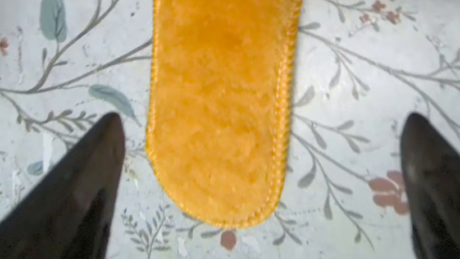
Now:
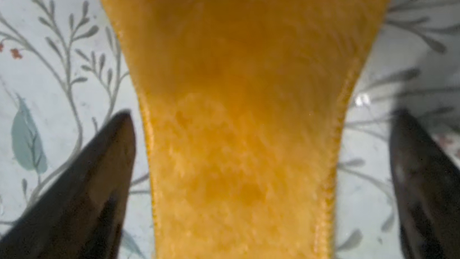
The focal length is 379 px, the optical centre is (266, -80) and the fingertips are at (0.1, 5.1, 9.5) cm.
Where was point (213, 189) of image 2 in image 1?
[203, 35]
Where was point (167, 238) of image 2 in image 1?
[161, 88]
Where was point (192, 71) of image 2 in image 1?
out of view
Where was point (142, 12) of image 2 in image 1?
out of view
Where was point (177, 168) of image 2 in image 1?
[177, 18]
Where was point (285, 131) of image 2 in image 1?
out of view
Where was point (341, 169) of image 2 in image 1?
[302, 31]
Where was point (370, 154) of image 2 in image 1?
[324, 17]
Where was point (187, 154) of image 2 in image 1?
[186, 6]
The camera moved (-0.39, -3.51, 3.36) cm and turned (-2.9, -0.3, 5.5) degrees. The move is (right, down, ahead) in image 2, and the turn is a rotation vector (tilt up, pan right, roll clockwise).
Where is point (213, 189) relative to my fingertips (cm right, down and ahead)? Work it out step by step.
In image 1: (203, 35)
Lens distortion: small
Without the rotation = (203, 35) rotated by (2.9, 0.3, -5.5) degrees = (216, 20)
Disparity in y = 20 - 189 = -169 px
Pixels from centre = 20 - (-80) = 100 px
Depth = (focal length × move down - pixels from centre × move ahead) / disparity = (379 × (-3.51) - 100 × 3.36) / (-169) = (-1330.29 - 336) / (-169) = -1666.29 / (-169) = 9.9 cm
Right of the camera ≈ -1.4 cm
Down from the camera ≈ 6.5 cm
Offset = (right, down, depth) - fingertips = (-1.4, 6.5, 9.9) - (0.1, 5.1, 9.5) = (-1.5, 1.4, 0.4) cm
Between the fingers? maybe
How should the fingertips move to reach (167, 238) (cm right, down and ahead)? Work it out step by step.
In image 1: (161, 88)
Lens distortion: small
Without the rotation = (161, 88) rotated by (2.9, 0.3, -5.5) degrees = (181, 74)
Disparity in y = 74 - 238 = -164 px
Pixels from centre = 74 - (-80) = 154 px
Depth = (focal length × move down - pixels from centre × move ahead) / disparity = (379 × (-3.51) - 154 × 3.36) / (-164) = (-1330.29 - 517.44) / (-164) = -1847.73 / (-164) = 11.3 cm
Right of the camera ≈ -2.9 cm
Down from the camera ≈ 8.9 cm
Offset = (right, down, depth) - fingertips = (-2.9, 8.9, 11.3) - (0.1, 5.1, 9.5) = (-3.0, 3.8, 1.8) cm
Between the fingers? no
